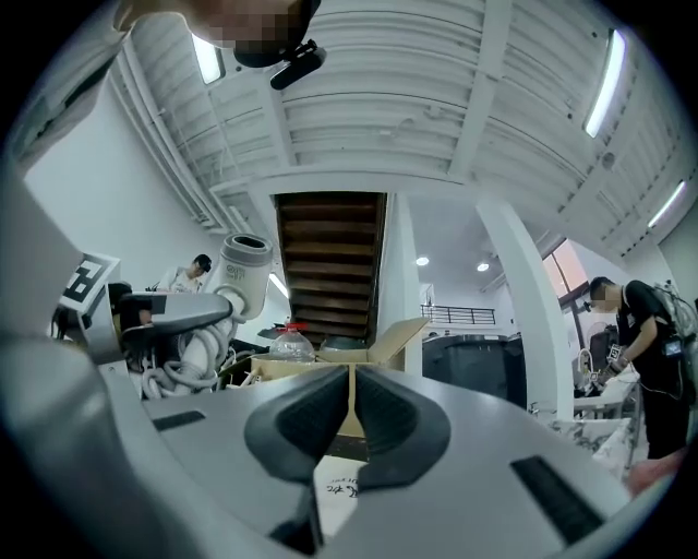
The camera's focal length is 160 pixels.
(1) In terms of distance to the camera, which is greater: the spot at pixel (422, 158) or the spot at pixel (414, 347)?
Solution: spot at pixel (422, 158)
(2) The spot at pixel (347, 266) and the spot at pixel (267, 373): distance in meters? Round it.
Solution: 1.7
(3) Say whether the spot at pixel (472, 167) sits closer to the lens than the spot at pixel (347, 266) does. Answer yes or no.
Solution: Yes.
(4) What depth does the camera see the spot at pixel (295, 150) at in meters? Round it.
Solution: 1.4
